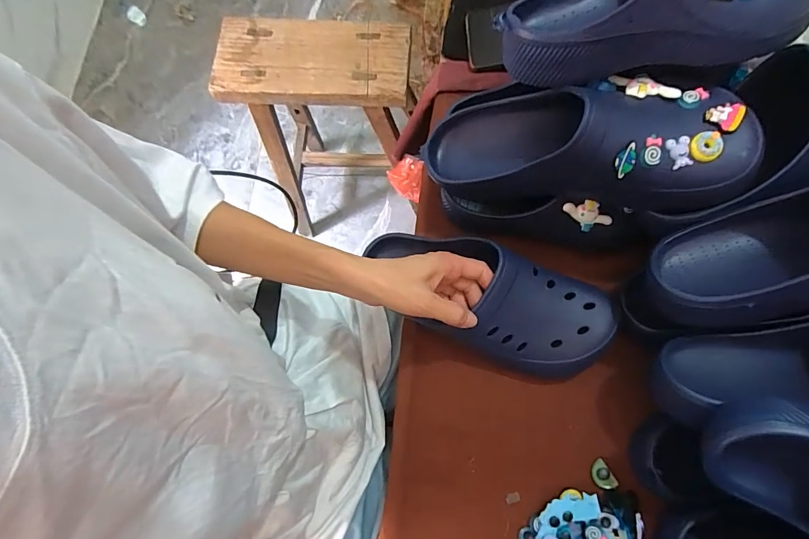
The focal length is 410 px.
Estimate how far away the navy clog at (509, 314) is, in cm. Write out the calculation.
Endpoints: (366, 248), (603, 351)
Actual span ≈ 27.2 cm
Apparent span = √((603 - 366)² + (351 - 248)²) = 258 px
Depth = focal length × actual span / apparent span = 410 × 27.2 / 258 = 43.2 cm
